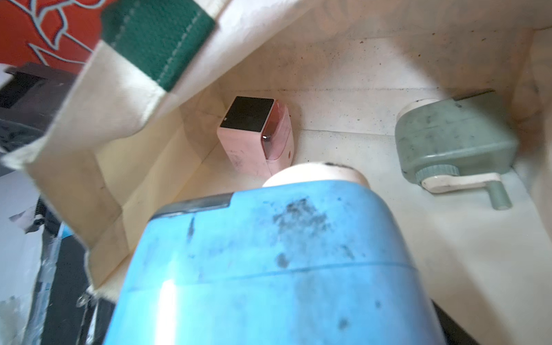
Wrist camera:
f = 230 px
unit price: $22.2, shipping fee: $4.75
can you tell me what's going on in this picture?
the camera is looking down into a cream-coloured fabric bin with a pink sharpener and a grey-green crank one inside. a big, scuffed blue object fills the front of the view. outside the bin on the left there's some dark clutter and a red surface with pale lines.
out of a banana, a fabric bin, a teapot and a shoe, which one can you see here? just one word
bin
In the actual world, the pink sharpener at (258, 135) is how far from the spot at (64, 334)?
~25.8 centimeters
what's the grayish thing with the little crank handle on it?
it looks like a hand-cranked pencil sharpener.
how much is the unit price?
the unit price is $22.2.
